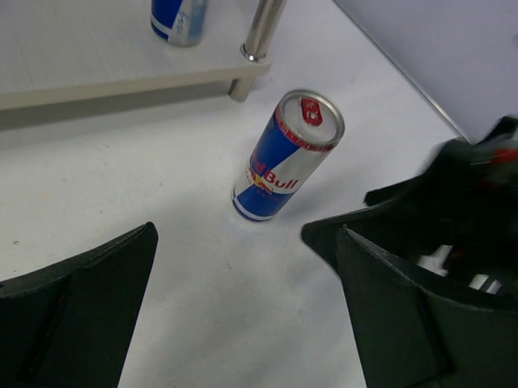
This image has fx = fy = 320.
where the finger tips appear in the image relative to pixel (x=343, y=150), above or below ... below
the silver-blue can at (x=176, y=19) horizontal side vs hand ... left
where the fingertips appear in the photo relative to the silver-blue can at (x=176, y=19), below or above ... below
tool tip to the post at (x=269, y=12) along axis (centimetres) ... 24.8
